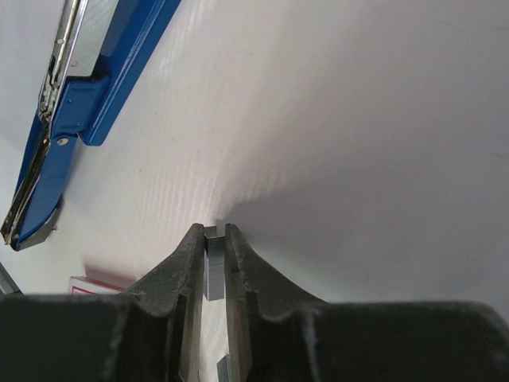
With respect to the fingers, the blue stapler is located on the left.
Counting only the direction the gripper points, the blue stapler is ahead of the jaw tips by 7.5 centimetres.
